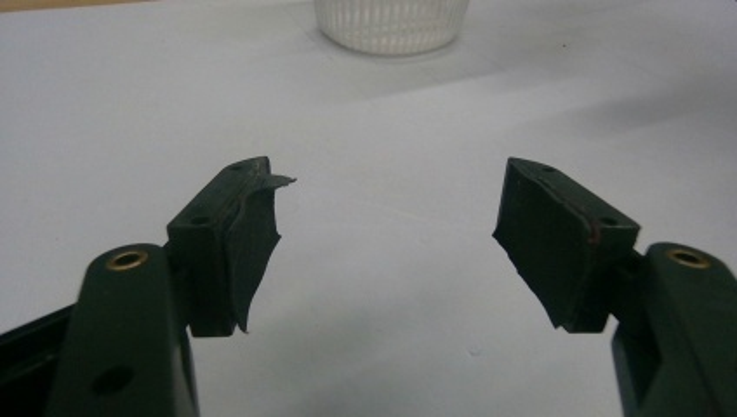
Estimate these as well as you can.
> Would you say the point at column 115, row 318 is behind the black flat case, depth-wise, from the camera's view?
No black flat case in this image.
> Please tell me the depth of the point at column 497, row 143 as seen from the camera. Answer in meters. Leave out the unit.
0.235
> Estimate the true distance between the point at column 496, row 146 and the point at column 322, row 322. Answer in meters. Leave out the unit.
0.153
